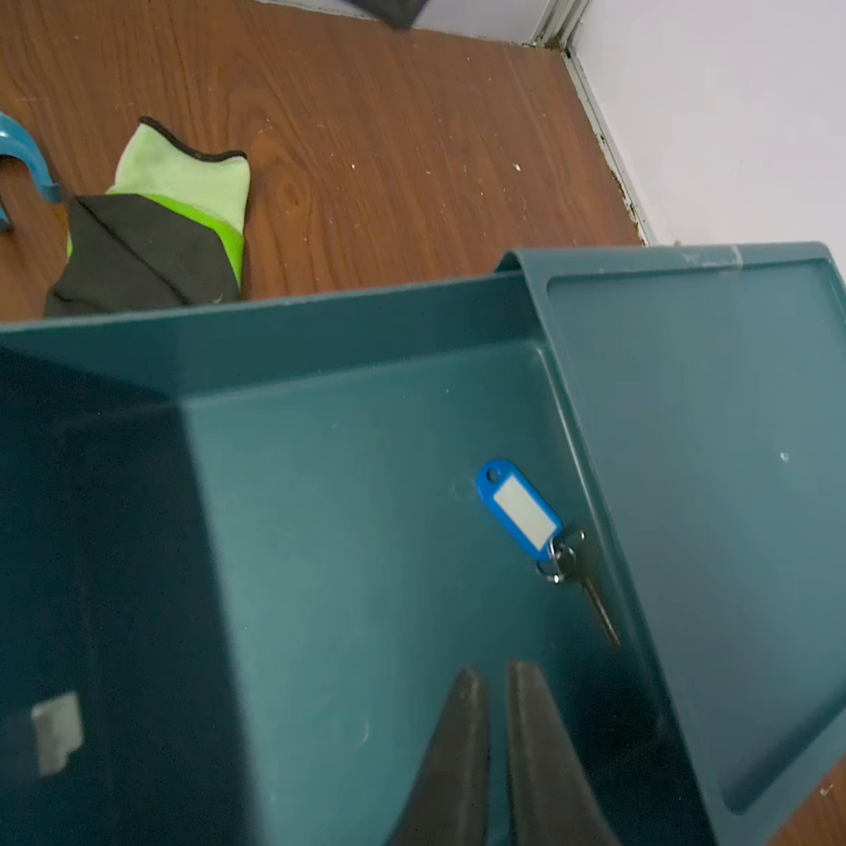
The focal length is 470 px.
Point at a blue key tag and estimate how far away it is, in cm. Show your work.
Position in the image: (526, 515)
Edge pixels: (483, 466), (551, 545)
Apparent size = √((551 − 483)² + (545 − 466)²) = 104 px
True size ≈ 4.3 cm
Depth = focal length × true size ÷ apparent size = 470 × 4.3 ÷ 104 = 19.4 cm
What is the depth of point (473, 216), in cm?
50.5
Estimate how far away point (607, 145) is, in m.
0.577
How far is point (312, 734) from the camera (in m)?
0.166
